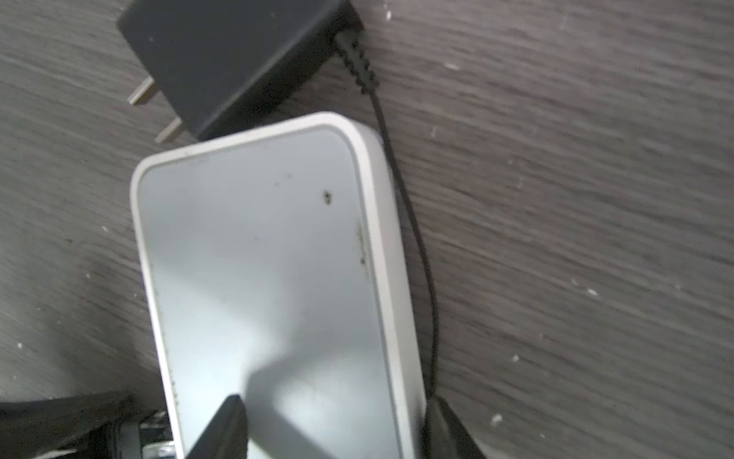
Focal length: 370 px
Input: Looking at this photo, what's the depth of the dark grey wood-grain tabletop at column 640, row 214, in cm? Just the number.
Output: 9.3
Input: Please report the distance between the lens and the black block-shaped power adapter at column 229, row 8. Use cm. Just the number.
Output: 8.1
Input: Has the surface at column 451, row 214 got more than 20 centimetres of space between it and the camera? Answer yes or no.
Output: no
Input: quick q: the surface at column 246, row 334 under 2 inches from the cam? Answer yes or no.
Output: no
